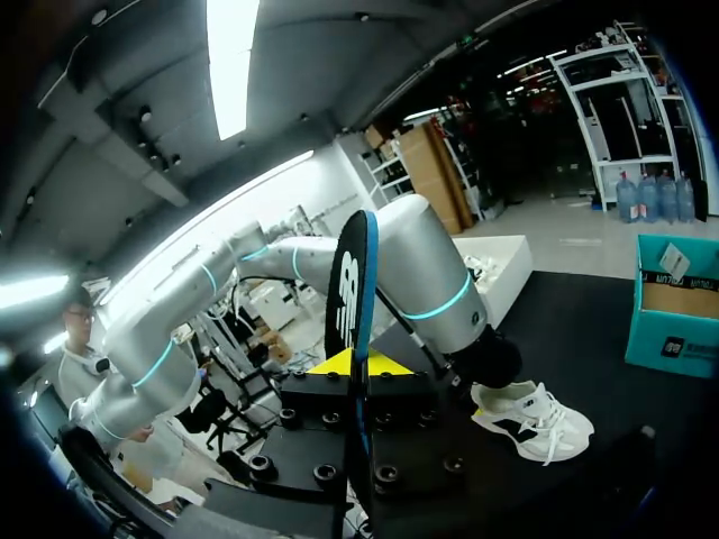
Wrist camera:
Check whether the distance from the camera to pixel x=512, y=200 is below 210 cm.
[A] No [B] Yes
[A] No
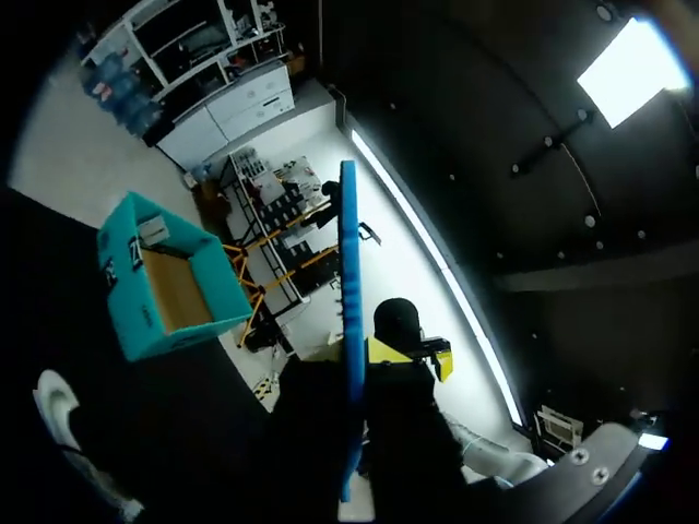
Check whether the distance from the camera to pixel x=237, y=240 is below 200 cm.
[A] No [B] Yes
[A] No
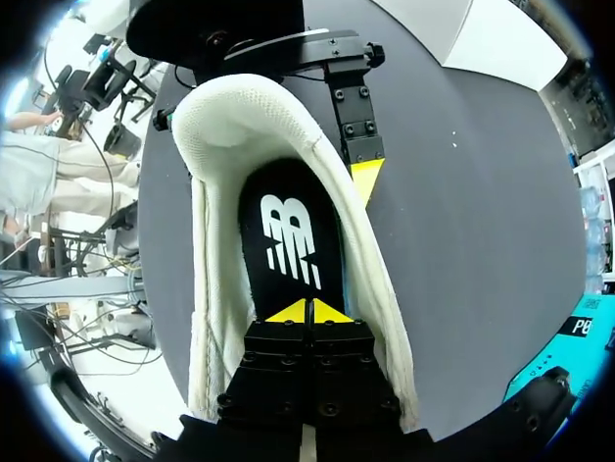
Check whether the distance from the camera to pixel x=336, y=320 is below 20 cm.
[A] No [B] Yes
[B] Yes
